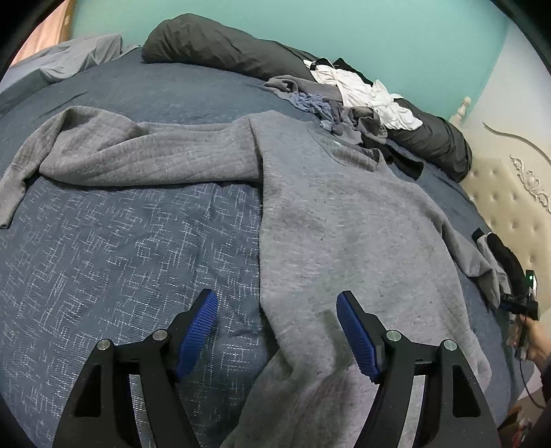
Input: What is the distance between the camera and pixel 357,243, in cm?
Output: Approximately 23.9 cm
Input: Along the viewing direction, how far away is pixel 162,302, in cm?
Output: Approximately 13.8 cm
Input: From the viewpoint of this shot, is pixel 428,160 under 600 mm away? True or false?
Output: False
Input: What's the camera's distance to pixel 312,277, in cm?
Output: Approximately 19.4 cm
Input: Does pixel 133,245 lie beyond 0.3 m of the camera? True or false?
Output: False
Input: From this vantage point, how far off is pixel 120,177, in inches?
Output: Approximately 6.4 in
